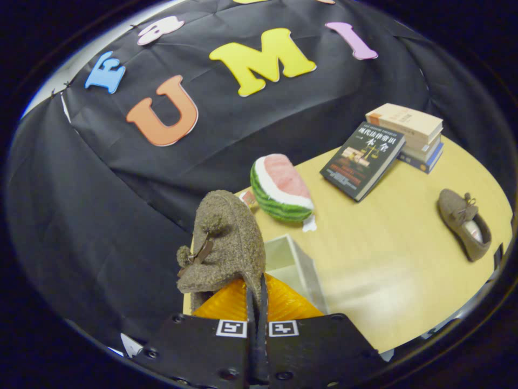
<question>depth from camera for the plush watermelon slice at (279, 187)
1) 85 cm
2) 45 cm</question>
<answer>2) 45 cm</answer>
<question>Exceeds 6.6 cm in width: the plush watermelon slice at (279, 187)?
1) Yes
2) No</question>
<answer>1) Yes</answer>
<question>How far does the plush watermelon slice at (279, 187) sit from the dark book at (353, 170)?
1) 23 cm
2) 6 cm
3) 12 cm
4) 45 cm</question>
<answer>1) 23 cm</answer>
